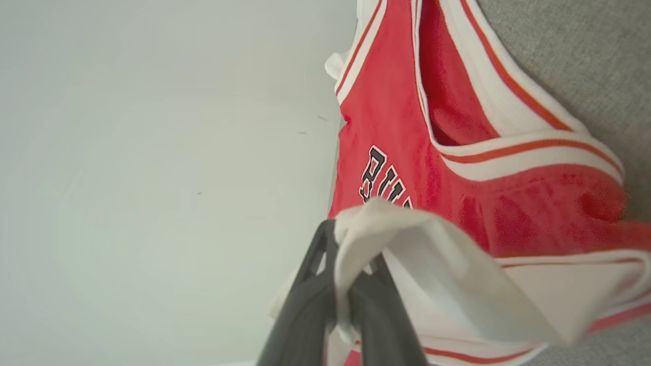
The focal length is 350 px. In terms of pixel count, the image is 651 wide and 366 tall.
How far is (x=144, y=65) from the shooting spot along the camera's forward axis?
1.801 feet

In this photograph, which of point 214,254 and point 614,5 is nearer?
point 614,5

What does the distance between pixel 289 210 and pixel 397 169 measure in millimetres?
573

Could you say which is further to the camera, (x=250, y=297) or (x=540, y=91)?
(x=250, y=297)

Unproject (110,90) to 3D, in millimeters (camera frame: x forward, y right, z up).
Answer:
(566, -330, 143)

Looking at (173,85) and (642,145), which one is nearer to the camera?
(642,145)

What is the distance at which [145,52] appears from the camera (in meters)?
0.537

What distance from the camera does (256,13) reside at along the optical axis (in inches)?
20.43

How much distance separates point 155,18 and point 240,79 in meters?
0.139

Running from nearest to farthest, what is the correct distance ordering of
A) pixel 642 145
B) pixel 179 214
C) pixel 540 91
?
pixel 642 145
pixel 540 91
pixel 179 214

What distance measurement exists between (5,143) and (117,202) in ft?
0.634

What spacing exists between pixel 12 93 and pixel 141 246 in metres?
0.375

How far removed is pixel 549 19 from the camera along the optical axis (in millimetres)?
121

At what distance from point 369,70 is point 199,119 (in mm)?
417

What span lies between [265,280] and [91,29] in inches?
26.20

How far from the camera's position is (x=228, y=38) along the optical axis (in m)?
0.538

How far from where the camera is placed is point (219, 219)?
776 mm

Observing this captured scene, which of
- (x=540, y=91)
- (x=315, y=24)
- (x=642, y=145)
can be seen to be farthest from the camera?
(x=315, y=24)

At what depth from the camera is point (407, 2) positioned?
214 mm

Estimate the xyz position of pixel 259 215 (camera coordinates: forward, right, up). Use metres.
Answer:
(0.788, -0.144, -0.074)

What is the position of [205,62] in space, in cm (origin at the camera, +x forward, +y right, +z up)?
(55.7, -18.2, 18.5)

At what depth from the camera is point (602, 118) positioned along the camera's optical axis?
106 millimetres

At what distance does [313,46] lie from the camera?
22.05 inches
